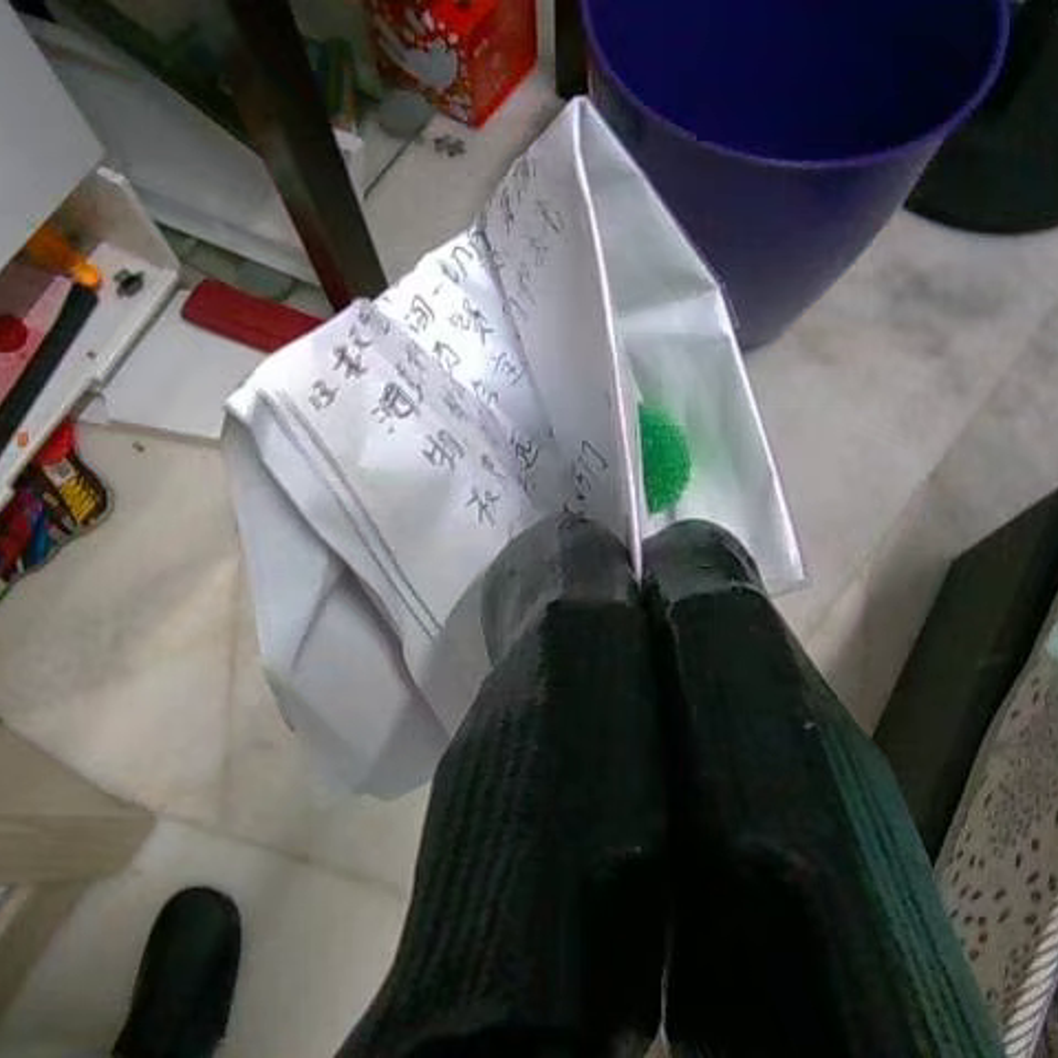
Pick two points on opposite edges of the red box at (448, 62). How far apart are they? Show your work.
True size ≈ 15.6 cm
Opposite edges: (380, 62), (532, 62)
Apparent size = 532 - 380 = 152 px
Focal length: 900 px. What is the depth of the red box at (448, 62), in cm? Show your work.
Distance from the camera = focal length · true size / apparent size = 900 · 15.6 / 152 = 92.4 cm
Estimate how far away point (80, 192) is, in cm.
74.2
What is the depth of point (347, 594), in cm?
12.4
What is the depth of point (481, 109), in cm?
90.9
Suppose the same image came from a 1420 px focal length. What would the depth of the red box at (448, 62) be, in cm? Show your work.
Distance from the camera = focal length · true size / apparent size = 1420 · 15.6 / 152 = 145.7 cm
